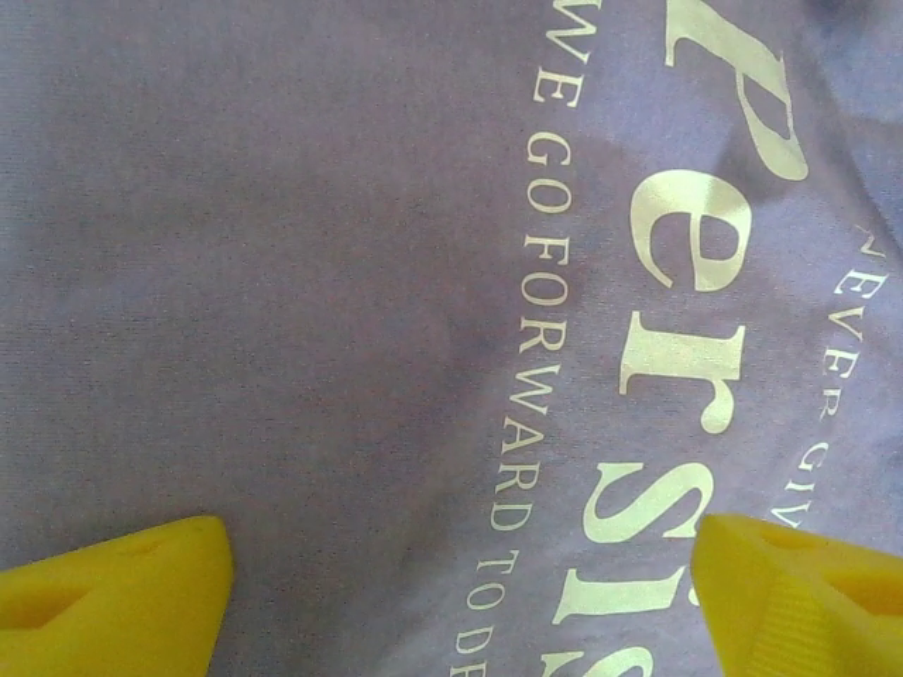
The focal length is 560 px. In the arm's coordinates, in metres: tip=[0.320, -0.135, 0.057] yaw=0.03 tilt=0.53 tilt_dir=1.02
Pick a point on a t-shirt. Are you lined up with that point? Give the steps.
T-shirt: at (459, 296)
Where the gripper would land: (445, 525)
Gap right in the image ≈ 0.002 m
Gap up in the image ≈ 0.042 m
Image right, in the arm's axes = (cos(yaw), sin(yaw)) = (cos(0.03), sin(0.03)) = (1.000, 0.030)
Image up, in the arm's axes = (-sin(yaw), cos(yaw)) = (-0.030, 1.000)
Move = gap right · image right + gap up · image up = 0.002 · (1.000, 0.030) + 0.042 · (-0.030, 1.000) = (0.001, 0.042) m
Goal = tip + move = (0.320, -0.135) + (0.001, 0.042) = (0.321, -0.093) m
Distance to move = √(0.001² + 0.042²) = 0.042 m
Lined up (within 0.02 m)? 0.042 ≥ 0.02, so no
